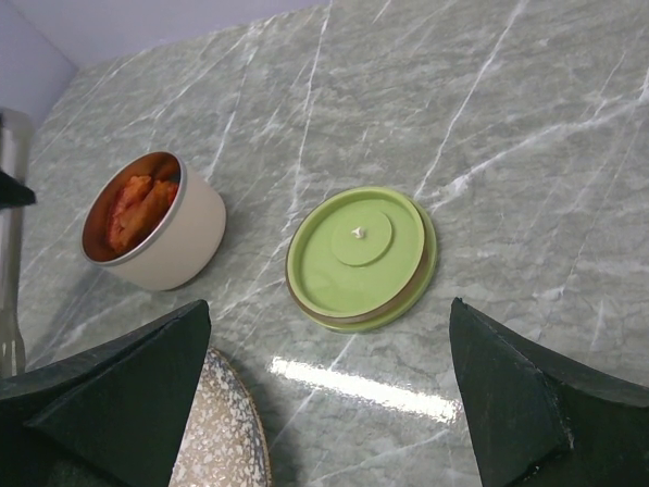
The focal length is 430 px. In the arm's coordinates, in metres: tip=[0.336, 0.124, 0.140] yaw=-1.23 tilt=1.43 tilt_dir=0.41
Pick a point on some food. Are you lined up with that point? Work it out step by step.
Food: at (144, 201)
Spot straight below the gripper: (430, 395)
Offset right in the image: about -0.220 m
Offset up in the image: about 0.172 m
Image right, in the arm's axes = (cos(yaw), sin(yaw)) = (cos(-1.23), sin(-1.23)) = (0.334, -0.942)
Image up, in the arm's axes = (-sin(yaw), cos(yaw)) = (0.942, 0.334)
Move = offset right * image right + offset up * image up = -0.220 * (0.334, -0.942) + 0.172 * (0.942, 0.334) = (0.089, 0.265) m
Goal = tip + move = (0.336, 0.124) + (0.089, 0.265) = (0.425, 0.389) m
Distance to move = sqrt(0.089^2 + 0.265^2) = 0.280 m
Lined up (within 0.02 m)? 0.280 >= 0.02, so no
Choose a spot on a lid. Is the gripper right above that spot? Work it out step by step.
Lid: at (363, 250)
Spot straight below the gripper: (430, 395)
Offset right in the image: about -0.034 m
Offset up in the image: about 0.100 m
Image right, in the arm's axes = (cos(yaw), sin(yaw)) = (cos(-1.23), sin(-1.23)) = (0.334, -0.942)
Image up, in the arm's axes = (-sin(yaw), cos(yaw)) = (0.942, 0.334)
Move = offset right * image right + offset up * image up = -0.034 * (0.334, -0.942) + 0.100 * (0.942, 0.334) = (0.083, 0.065) m
Goal = tip + move = (0.336, 0.124) + (0.083, 0.065) = (0.419, 0.189) m
Distance to move = sqrt(0.083^2 + 0.065^2) = 0.105 m
Lined up (within 0.02 m)? 0.105 >= 0.02, so no
